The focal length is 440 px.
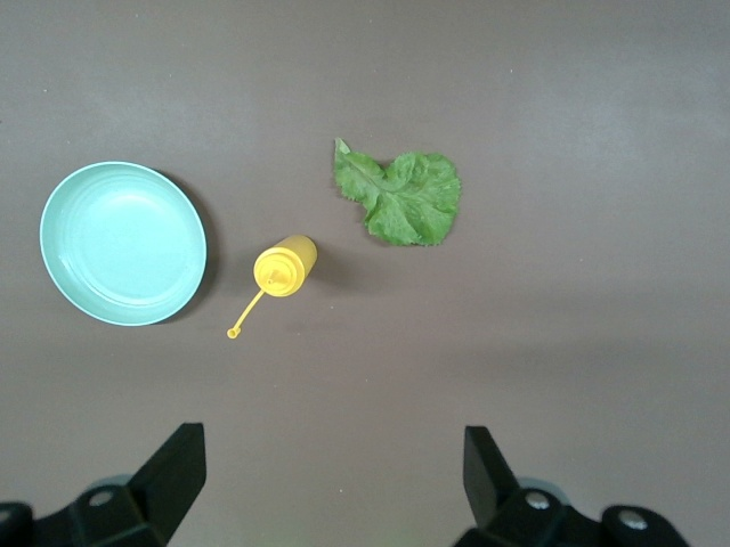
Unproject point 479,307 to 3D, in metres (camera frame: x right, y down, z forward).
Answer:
(0.143, 0.041, 0.565)

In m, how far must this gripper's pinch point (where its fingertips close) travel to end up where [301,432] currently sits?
0.472

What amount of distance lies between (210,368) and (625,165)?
22.95 inches

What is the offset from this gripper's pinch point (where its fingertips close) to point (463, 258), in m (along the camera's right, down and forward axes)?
(0.130, -0.081, 0.389)

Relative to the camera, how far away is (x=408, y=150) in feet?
1.732

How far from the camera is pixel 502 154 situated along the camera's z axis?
1.732 ft

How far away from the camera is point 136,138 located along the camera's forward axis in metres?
0.524

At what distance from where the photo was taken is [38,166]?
0.532m

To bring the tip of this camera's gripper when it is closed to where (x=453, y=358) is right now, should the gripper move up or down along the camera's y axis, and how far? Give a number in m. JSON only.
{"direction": "down", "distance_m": 0.049}

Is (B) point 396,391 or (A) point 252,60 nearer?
(A) point 252,60

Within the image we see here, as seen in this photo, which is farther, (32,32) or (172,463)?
(32,32)

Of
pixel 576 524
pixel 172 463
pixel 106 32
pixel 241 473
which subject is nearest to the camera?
pixel 576 524

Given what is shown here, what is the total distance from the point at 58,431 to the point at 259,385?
290mm

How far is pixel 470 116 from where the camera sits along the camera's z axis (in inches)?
20.44

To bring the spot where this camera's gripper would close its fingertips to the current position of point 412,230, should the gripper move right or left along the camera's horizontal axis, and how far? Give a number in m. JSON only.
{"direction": "right", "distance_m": 0.064}

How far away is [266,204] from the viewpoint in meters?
0.540

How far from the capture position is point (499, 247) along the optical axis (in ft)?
1.805

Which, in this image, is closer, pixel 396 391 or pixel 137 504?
pixel 137 504

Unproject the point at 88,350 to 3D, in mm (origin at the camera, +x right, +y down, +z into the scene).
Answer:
(-370, 100, 579)

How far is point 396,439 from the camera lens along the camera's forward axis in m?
0.603

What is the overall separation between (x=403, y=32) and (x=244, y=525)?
2.265ft

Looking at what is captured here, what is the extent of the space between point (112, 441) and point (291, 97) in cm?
52.1

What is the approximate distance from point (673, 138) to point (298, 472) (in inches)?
25.43

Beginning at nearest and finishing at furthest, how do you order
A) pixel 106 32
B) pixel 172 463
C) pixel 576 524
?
pixel 576 524
pixel 172 463
pixel 106 32

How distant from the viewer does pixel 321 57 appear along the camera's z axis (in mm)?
506

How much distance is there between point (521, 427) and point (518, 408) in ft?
0.097

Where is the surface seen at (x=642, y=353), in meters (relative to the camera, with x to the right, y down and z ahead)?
(0.362, 0.104, 0.577)
